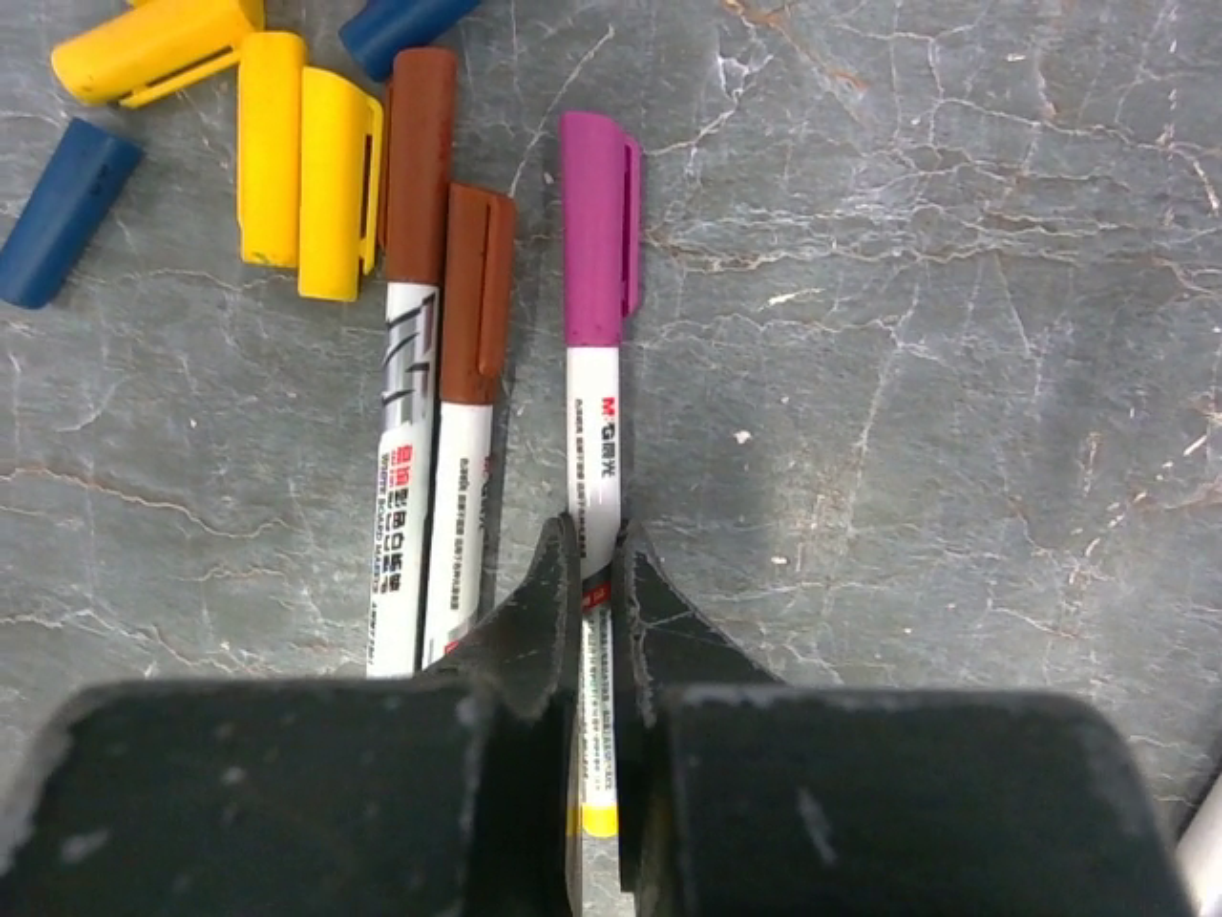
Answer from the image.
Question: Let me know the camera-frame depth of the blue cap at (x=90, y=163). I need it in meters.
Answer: 0.144

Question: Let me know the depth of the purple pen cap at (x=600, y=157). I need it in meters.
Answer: 0.131

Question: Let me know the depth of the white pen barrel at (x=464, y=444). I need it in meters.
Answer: 0.143

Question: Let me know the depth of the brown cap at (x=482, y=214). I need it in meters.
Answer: 0.135

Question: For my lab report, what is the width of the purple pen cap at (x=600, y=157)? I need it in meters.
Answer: 0.014

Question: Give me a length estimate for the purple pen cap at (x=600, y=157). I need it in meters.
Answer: 0.040

